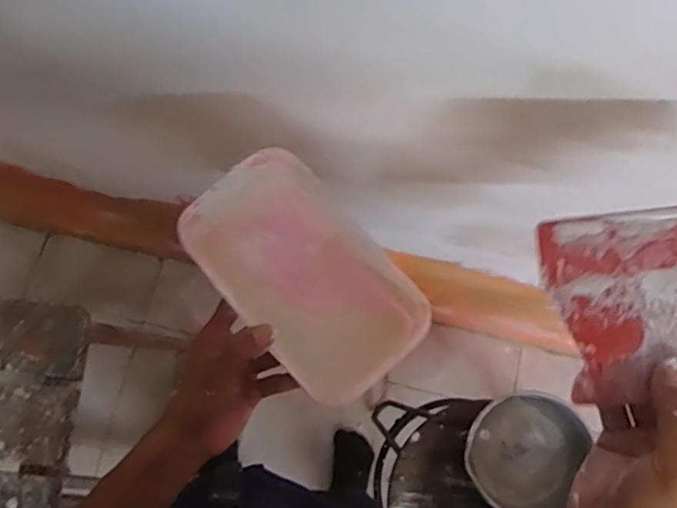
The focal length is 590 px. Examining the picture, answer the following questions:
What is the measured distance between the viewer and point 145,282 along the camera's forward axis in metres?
1.471

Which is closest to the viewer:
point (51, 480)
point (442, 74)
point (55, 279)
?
point (442, 74)

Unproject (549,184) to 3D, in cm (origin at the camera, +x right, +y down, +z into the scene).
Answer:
(19.1, -6.3, 53.7)

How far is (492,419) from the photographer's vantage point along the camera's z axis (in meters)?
0.912

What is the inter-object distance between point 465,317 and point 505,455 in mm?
405

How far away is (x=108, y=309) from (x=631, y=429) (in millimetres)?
1348

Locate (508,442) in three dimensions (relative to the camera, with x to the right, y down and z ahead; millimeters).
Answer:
(252, 279, 882)

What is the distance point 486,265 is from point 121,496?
0.604m

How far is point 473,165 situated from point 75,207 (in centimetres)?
115.4

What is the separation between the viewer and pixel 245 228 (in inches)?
19.94

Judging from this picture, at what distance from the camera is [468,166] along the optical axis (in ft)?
1.804

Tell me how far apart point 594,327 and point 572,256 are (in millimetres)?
41

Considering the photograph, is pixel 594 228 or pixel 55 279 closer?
pixel 594 228

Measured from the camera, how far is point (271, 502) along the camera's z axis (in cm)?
51.9

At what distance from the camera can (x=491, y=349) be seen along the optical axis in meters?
1.397

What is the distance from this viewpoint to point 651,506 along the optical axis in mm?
299

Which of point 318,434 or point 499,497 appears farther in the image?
point 318,434

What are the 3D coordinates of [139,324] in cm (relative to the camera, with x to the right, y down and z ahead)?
(-49.0, 17.3, 146.6)

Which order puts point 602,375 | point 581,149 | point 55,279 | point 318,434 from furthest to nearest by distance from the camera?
point 55,279, point 318,434, point 581,149, point 602,375

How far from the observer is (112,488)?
43.1 cm

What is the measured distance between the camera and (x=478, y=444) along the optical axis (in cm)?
89.9

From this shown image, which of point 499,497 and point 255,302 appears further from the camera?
point 499,497

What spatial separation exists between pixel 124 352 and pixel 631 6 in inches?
52.89
